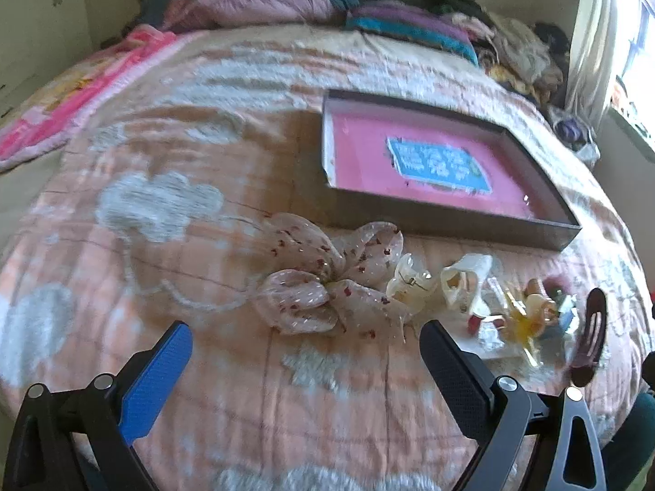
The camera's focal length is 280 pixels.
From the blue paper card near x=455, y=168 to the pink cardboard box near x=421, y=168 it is 2.0in.
